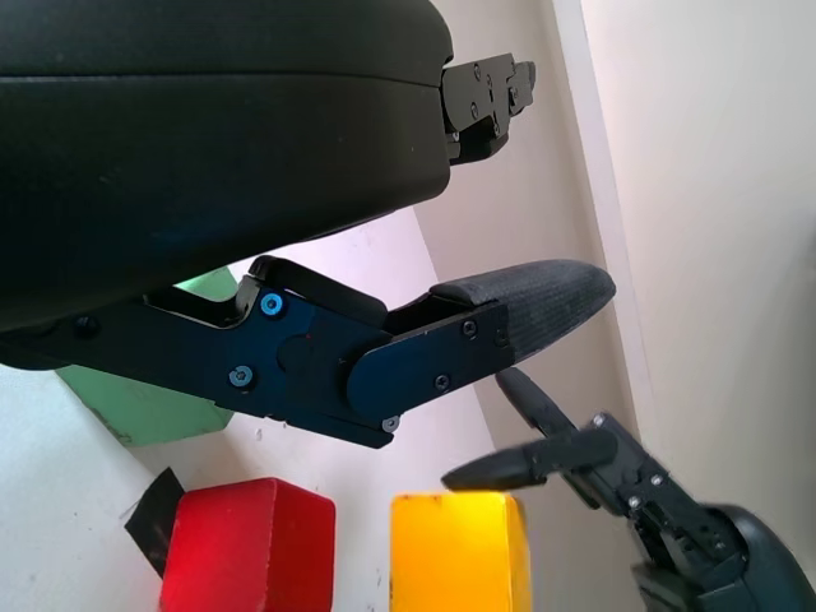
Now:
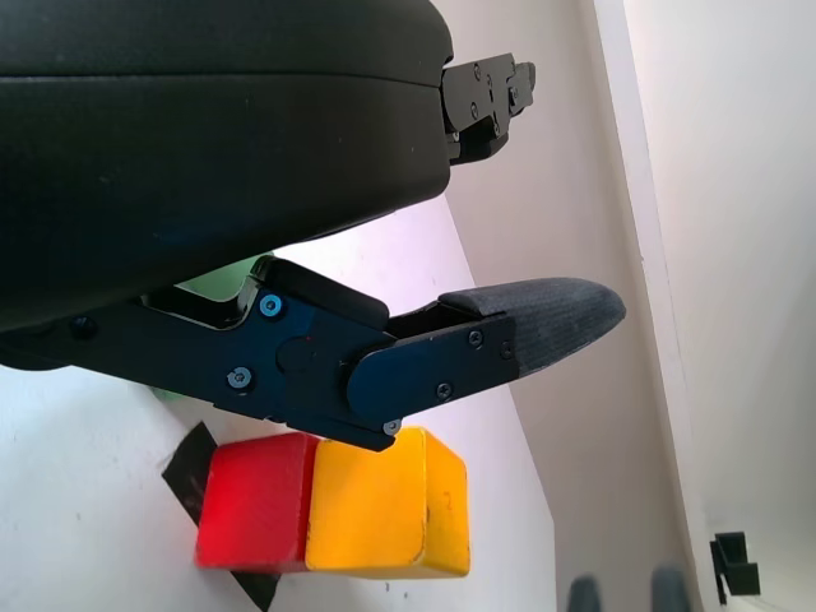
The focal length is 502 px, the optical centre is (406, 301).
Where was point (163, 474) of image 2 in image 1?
[126, 526]
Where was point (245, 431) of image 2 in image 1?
[214, 478]
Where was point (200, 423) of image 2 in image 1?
[167, 470]
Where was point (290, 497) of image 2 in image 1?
[258, 547]
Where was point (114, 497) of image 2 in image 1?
[72, 554]
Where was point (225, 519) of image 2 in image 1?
[190, 571]
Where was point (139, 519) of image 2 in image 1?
[99, 576]
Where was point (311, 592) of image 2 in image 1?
out of view
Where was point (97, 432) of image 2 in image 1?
[56, 486]
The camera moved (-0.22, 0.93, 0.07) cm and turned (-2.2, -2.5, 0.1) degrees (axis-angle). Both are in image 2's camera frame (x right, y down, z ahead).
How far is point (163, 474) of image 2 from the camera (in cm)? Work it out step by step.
Match in image 1: (126, 526)
Lens distortion: small
With the camera's turn undone = (126, 526) rotated by (2.2, 2.5, -0.1) degrees = (159, 499)
Shift in y = 499 − 474 = 25 px
Pixels from centre = 499 − 301 = 198 px
Depth = (focal length × move down − pixels from centre × move ahead) / shift = (502 × 0.93 − 198 × 0.07) / 25 = (466.86 − 13.86) / 25 = 453 / 25 = 18.1 cm
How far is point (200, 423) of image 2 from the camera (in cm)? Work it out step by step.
Match in image 1: (167, 470)
Lens distortion: small
With the camera's turn undone = (167, 470) rotated by (2.2, 2.5, -0.1) degrees = (196, 446)
Shift in y = 446 − 423 = 23 px
Pixels from centre = 446 − 301 = 145 px
Depth = (focal length × move down − pixels from centre × move ahead) / shift = (502 × 0.93 − 145 × 0.07) / 23 = (466.86 − 10.15) / 23 = 456.71 / 23 = 19.9 cm
